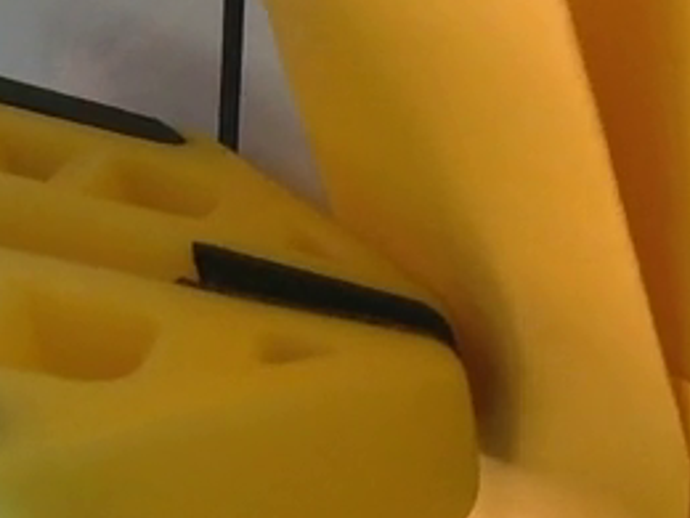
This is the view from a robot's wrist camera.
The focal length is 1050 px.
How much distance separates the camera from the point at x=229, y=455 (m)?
0.064 meters
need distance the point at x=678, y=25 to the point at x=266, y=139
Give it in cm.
5.4 centimeters
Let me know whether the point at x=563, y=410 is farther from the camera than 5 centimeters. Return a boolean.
true
